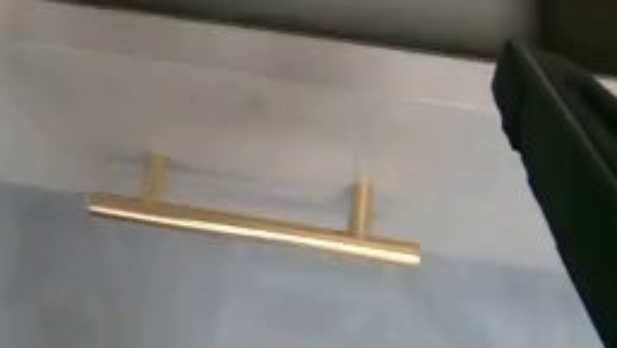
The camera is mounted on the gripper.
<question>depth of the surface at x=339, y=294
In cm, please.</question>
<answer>75.1 cm</answer>
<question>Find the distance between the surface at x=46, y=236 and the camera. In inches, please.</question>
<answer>29.0 in</answer>
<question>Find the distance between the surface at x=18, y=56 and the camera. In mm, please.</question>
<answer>266 mm</answer>
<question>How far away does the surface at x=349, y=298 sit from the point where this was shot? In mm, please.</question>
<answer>752 mm</answer>
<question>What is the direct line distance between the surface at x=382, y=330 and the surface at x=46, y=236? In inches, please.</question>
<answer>12.7 in</answer>
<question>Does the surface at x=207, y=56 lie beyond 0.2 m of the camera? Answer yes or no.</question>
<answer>Yes</answer>
